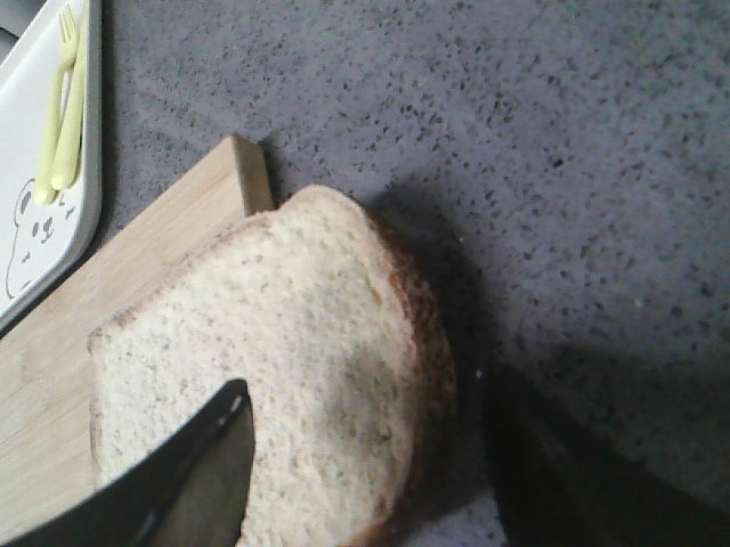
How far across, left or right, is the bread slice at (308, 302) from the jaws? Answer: 0.018 meters left
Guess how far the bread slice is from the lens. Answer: 0.153 meters
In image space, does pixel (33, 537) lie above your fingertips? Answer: no
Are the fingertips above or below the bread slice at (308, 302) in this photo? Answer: below
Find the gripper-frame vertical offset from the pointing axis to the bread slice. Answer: 0.006 meters up
